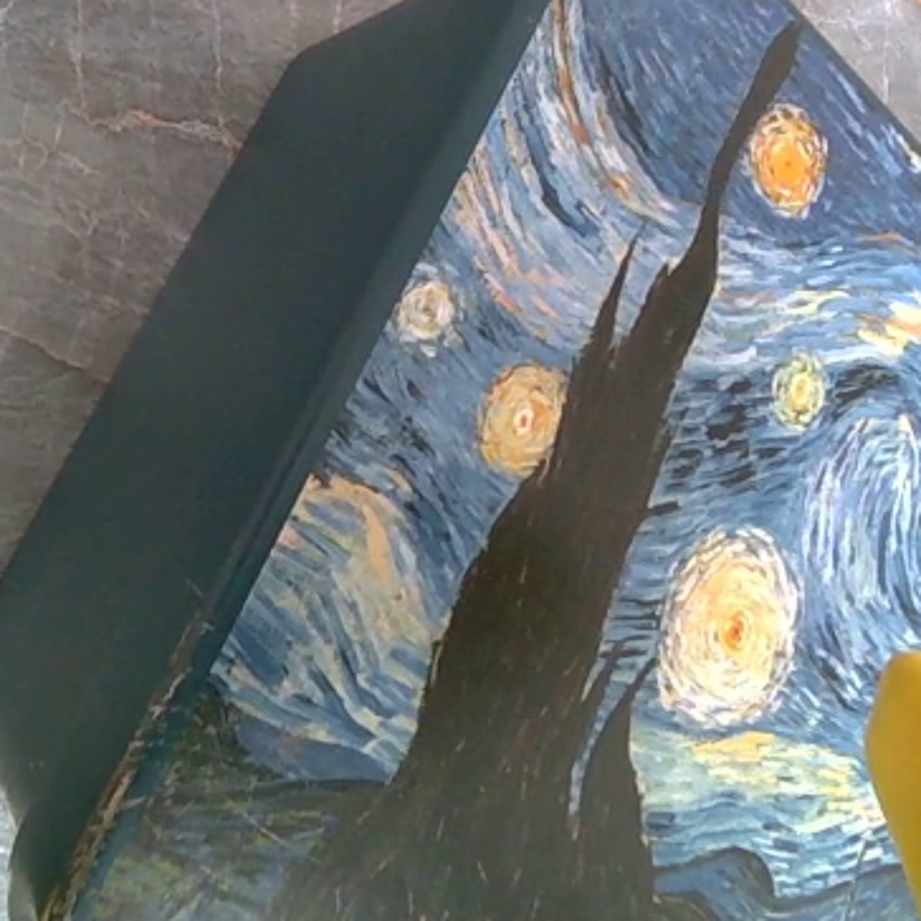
Question: Where does the starry night box at (583, 395) sit relative to the end effector, in its frame, along all three axes? No need to be exact. Answer in a sentence.
Answer: It needs 2 centimetres right, 2 centimetres up and 2 centimetres forward.

